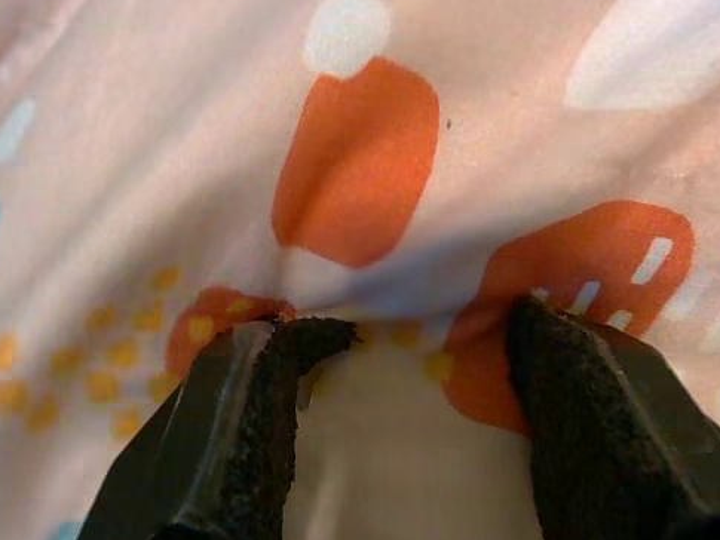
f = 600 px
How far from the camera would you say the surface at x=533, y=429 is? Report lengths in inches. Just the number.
3.7
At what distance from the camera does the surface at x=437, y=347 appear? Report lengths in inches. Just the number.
4.1
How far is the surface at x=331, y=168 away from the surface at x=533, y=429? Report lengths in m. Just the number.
0.052
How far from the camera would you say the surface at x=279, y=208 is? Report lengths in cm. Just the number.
9.0
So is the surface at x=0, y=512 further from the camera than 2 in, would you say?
yes
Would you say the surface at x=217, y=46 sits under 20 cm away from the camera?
yes
